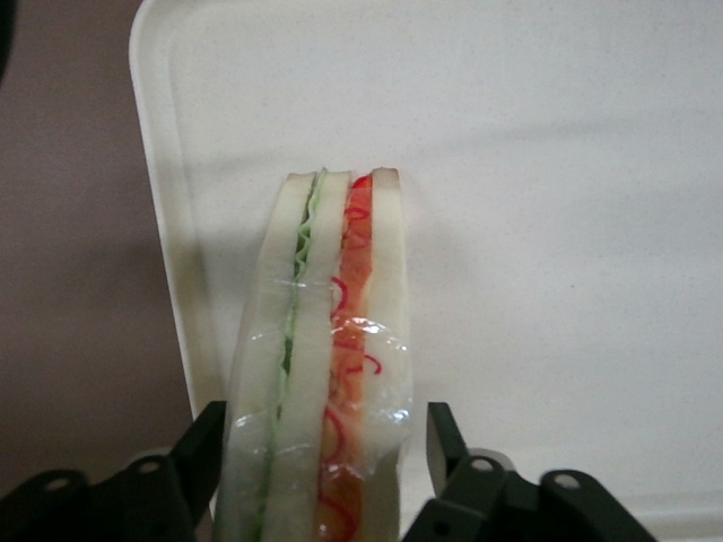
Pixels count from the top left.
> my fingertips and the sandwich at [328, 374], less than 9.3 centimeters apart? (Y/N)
Y
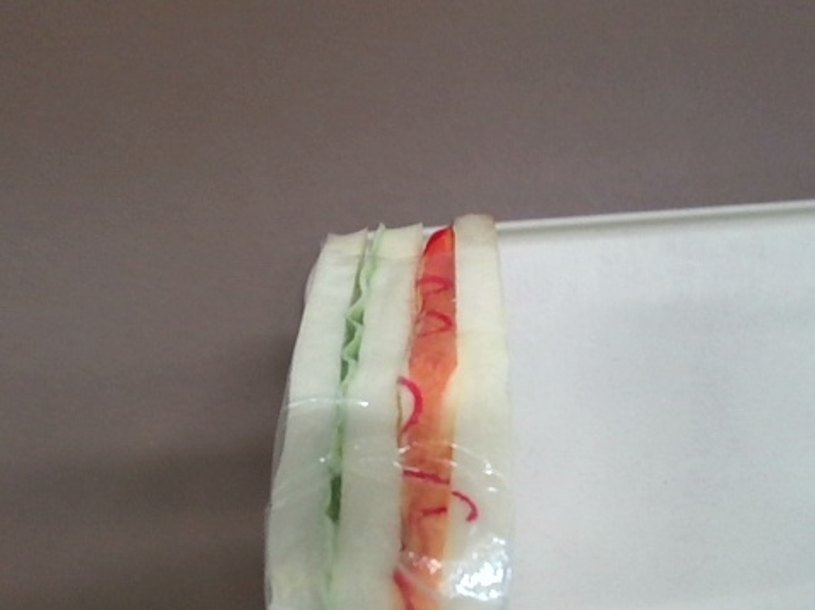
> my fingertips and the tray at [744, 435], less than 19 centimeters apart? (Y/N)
N
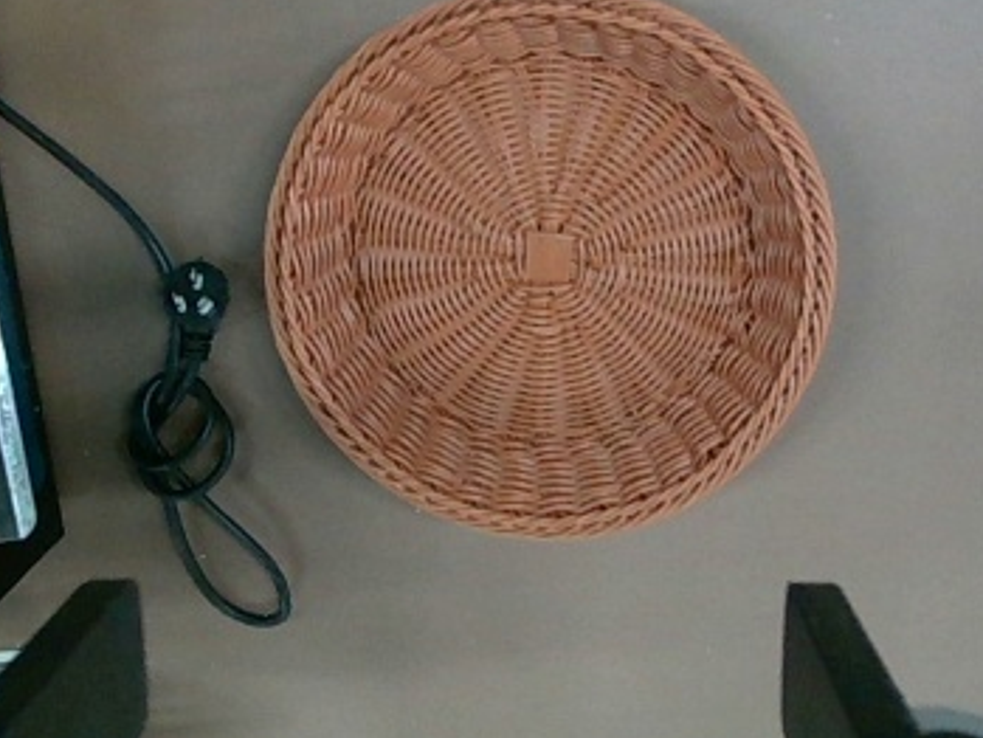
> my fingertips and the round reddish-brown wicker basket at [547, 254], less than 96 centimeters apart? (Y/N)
Y
